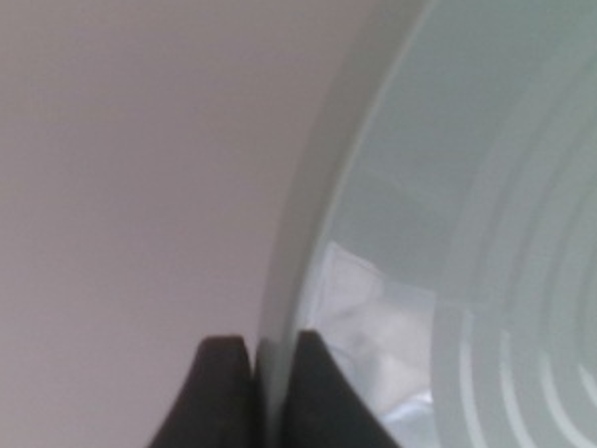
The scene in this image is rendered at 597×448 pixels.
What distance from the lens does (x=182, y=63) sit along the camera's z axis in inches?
6.99

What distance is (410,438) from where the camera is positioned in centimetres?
14.7

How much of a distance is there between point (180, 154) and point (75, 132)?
2.1 centimetres

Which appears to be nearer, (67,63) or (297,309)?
(297,309)

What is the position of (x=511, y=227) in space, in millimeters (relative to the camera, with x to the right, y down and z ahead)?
(35, 0, 151)

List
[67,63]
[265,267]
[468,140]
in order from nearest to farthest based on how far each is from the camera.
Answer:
[468,140] < [67,63] < [265,267]

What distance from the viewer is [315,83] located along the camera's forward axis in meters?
0.184

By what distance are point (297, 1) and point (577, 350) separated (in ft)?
0.271

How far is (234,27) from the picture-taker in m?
0.177

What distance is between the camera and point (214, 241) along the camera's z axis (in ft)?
0.626

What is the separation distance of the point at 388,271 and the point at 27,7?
8.5 cm

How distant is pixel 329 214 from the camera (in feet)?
0.536

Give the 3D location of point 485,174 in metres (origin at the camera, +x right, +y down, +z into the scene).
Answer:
(0.030, -0.008, 0.148)

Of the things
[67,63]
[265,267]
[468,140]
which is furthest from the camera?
[265,267]

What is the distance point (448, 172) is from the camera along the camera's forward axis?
14.8 cm

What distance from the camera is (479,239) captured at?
15.0 centimetres

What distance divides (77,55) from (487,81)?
0.257ft

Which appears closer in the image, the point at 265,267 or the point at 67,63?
the point at 67,63

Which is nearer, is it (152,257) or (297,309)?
(297,309)

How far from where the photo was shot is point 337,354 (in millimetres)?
143

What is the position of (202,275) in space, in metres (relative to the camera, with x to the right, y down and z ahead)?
(-0.020, 0.011, 0.193)

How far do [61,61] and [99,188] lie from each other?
0.027 metres

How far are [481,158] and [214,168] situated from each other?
60 mm
